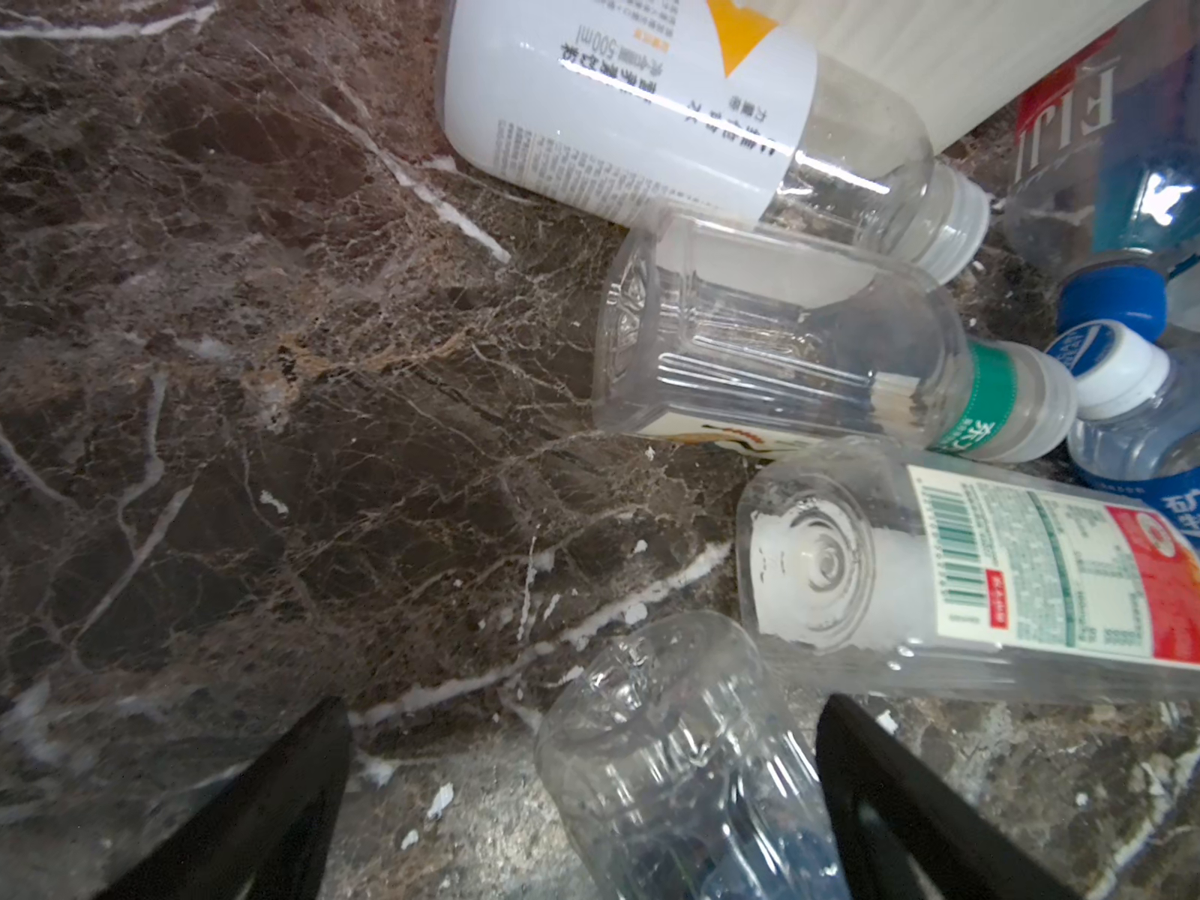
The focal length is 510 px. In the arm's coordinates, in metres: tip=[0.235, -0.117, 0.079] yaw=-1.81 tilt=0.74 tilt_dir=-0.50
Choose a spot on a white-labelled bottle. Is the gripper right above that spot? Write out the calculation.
White-labelled bottle: at (941, 576)
Going straight down, the gripper lands at: (523, 662)
Offset right in the picture: about 0.086 m
Offset up in the picture: about 0.025 m
Picture right, in the arm's axes = (cos(yaw), sin(yaw)) = (cos(-1.81), sin(-1.81)) = (-0.237, -0.972)
Picture up, in the arm's axes = (-sin(yaw), cos(yaw)) = (0.972, -0.237)
Move = offset right * picture right + offset up * picture up = 0.086 * (-0.237, -0.972) + 0.025 * (0.972, -0.237) = (0.004, -0.090) m
Goal = tip + move = (0.235, -0.117) + (0.004, -0.090) = (0.239, -0.207) m
Length of the move = sqrt(0.004^2 + (-0.090)^2) = 0.090 m
Lined up (within 0.02 m)? 0.090 >= 0.02, so no
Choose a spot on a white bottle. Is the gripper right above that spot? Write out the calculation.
White bottle: at (616, 104)
Going straight down, the gripper lands at: (523, 662)
Offset right in the picture: about 0.014 m
Offset up in the picture: about 0.144 m
Picture right, in the arm's axes = (cos(yaw), sin(yaw)) = (cos(-1.81), sin(-1.81)) = (-0.237, -0.972)
Picture up, in the arm's axes = (-sin(yaw), cos(yaw)) = (0.972, -0.237)
Move = offset right * picture right + offset up * picture up = 0.014 * (-0.237, -0.972) + 0.144 * (0.972, -0.237) = (0.137, -0.048) m
Goal = tip + move = (0.235, -0.117) + (0.137, -0.048) = (0.372, -0.165) m
Length of the move = sqrt(0.137^2 + (-0.048)^2) = 0.145 m
Lined up (within 0.02 m)? 0.145 >= 0.02, so no
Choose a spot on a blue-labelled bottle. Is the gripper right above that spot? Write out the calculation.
Blue-labelled bottle: at (1166, 417)
Going straight down, the gripper lands at: (523, 662)
Offset right in the picture: about 0.226 m
Offset up in the picture: about 0.076 m
Picture right, in the arm's axes = (cos(yaw), sin(yaw)) = (cos(-1.81), sin(-1.81)) = (-0.237, -0.972)
Picture up, in the arm's axes = (-sin(yaw), cos(yaw)) = (0.972, -0.237)
Move = offset right * picture right + offset up * picture up = 0.226 * (-0.237, -0.972) + 0.076 * (0.972, -0.237) = (0.020, -0.238) m
Goal = tip + move = (0.235, -0.117) + (0.020, -0.238) = (0.255, -0.355) m
Length of the move = sqrt(0.020^2 + (-0.238)^2) = 0.239 m
Lined up (within 0.02 m)? 0.239 >= 0.02, so no
